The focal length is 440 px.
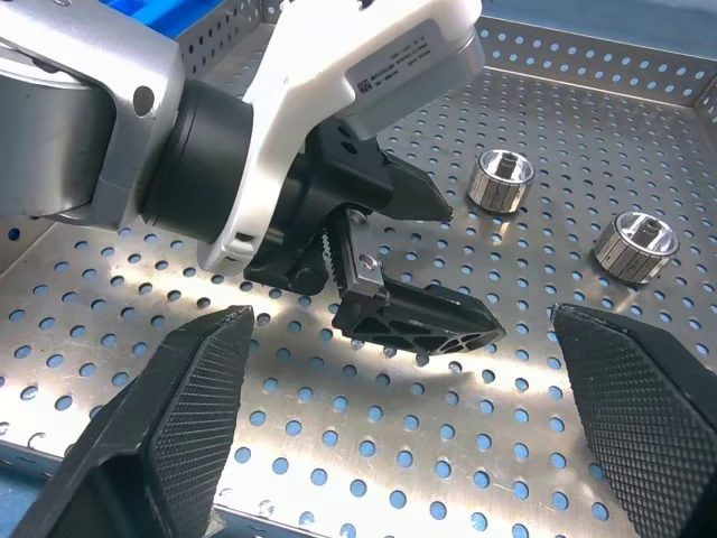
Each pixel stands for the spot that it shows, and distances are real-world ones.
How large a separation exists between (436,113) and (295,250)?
250 millimetres

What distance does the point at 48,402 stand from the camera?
0.572 feet

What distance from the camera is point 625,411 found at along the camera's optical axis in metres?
0.076

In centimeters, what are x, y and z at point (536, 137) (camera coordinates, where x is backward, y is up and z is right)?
(-34.3, 10.2, 14.3)

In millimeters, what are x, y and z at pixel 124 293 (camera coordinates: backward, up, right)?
(-210, -12, -108)

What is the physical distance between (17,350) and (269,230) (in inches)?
5.30

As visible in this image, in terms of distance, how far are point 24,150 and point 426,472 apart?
0.538 feet

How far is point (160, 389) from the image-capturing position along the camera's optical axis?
0.067 m

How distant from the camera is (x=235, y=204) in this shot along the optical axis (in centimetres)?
12.6

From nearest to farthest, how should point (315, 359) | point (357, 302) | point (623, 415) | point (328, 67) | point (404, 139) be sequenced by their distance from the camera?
point (623, 415) < point (328, 67) < point (357, 302) < point (315, 359) < point (404, 139)

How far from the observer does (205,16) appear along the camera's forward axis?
339 millimetres

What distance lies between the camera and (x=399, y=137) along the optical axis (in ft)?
1.063

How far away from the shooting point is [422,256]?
9.72 inches

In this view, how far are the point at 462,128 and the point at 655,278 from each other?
17.0 centimetres

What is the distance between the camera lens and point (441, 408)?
0.188 m

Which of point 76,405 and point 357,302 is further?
point 76,405

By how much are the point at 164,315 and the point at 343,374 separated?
0.287ft

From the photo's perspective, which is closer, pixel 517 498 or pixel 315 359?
pixel 517 498

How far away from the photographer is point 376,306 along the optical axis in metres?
0.143

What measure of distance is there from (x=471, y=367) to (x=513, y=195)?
4.68 inches

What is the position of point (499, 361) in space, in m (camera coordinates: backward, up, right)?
(-0.206, -0.043, 0.068)

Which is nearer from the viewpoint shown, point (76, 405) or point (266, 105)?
point (266, 105)

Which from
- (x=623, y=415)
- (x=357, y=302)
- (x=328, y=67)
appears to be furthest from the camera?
(x=357, y=302)
